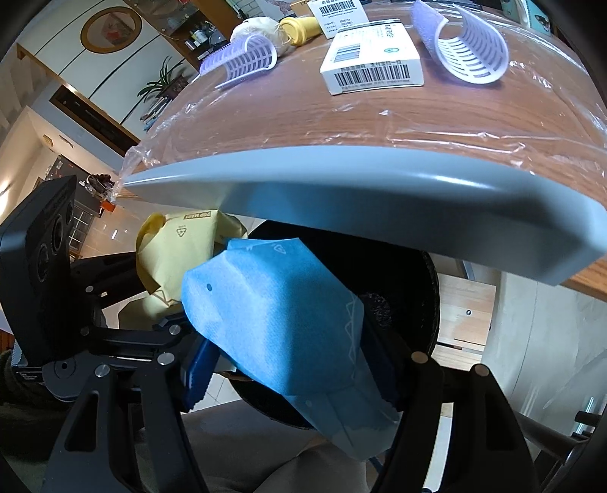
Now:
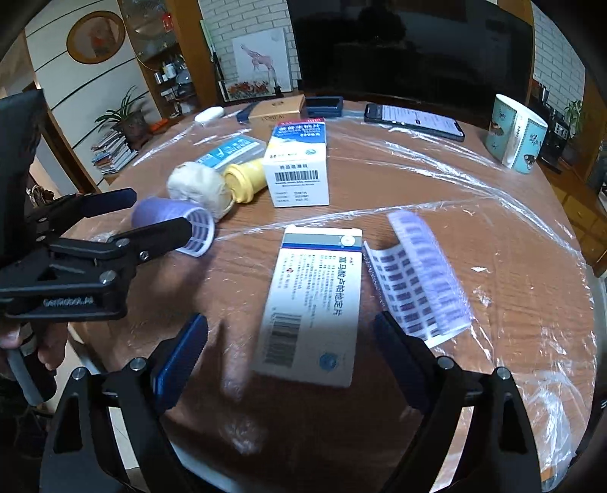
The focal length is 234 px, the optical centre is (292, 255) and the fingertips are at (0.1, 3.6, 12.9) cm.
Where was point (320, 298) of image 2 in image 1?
[374, 35]
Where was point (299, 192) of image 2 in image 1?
[344, 20]
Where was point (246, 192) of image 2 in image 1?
[301, 33]
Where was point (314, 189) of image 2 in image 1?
[354, 16]
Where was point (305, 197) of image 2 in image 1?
[350, 23]
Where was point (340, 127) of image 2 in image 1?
[371, 7]
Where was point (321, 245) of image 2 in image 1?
[367, 25]
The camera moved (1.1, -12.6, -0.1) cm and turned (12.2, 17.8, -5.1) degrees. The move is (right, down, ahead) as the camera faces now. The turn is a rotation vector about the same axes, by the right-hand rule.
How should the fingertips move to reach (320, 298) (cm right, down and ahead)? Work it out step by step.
Same point in image 1: (374, 35)
Lens distortion: too large to triangulate
Estimated depth ≈ 12.2 cm
Right of the camera = (x - centre x) × depth / focal length = (320 - 292) × 12.2 / 234 = 1.5 cm
Down from the camera = (y - centre y) × depth / focal length = (298 - 255) × 12.2 / 234 = 2.2 cm
From the fingertips = (right, down, depth) - fingertips = (1.5, 2.2, 12.2) - (0.1, 3.6, 12.9) = (1.4, -1.4, -0.7) cm
Between the fingers? maybe
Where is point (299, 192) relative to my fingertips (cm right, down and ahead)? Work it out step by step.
Same point in image 1: (344, 20)
Lens distortion: too large to triangulate
Estimated depth ≈ 17.3 cm
Right of the camera = (x - centre x) × depth / focal length = (299 - 292) × 17.3 / 234 = 0.5 cm
Down from the camera = (y - centre y) × depth / focal length = (192 - 255) × 17.3 / 234 = -4.7 cm
From the fingertips = (right, down, depth) - fingertips = (0.5, -4.7, 17.3) - (0.1, 3.6, 12.9) = (0.4, -8.3, 4.4) cm
Between the fingers? no
